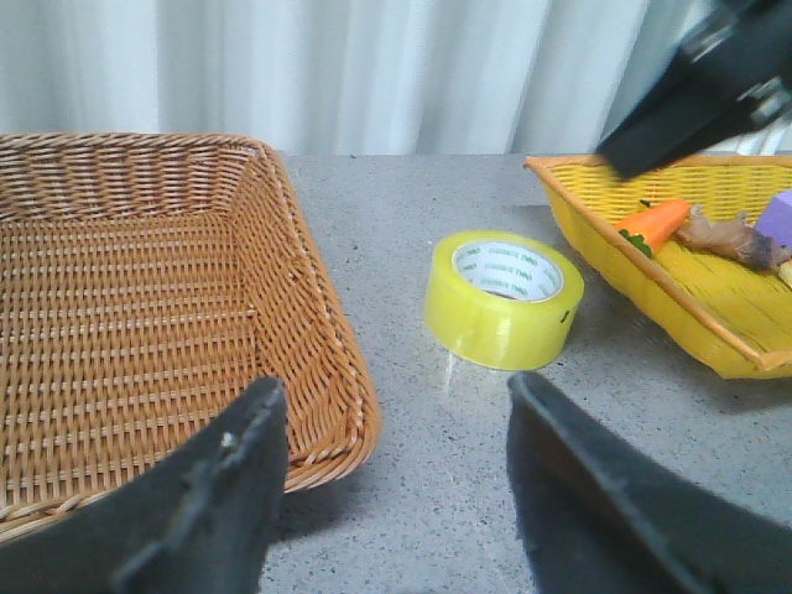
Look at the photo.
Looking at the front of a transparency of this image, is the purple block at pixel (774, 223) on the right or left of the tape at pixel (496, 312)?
right

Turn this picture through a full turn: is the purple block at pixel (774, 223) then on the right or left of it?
right

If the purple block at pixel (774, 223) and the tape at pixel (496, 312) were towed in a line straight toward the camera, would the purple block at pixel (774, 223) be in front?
no

